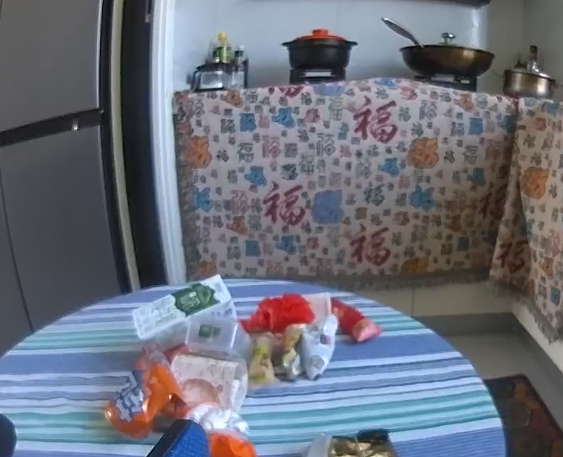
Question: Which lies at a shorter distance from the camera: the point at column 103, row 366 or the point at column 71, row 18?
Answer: the point at column 103, row 366

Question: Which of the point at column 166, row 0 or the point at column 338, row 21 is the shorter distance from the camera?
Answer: the point at column 166, row 0

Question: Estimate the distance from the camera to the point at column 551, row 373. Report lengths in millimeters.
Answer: 1048 mm

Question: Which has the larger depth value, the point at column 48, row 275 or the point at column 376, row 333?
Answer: the point at column 48, row 275

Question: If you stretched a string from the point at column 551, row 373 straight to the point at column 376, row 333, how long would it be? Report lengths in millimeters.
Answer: 879 mm

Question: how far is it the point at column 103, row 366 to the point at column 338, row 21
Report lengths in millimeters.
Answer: 1518 mm

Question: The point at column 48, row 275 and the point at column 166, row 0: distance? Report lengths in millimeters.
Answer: 871 mm

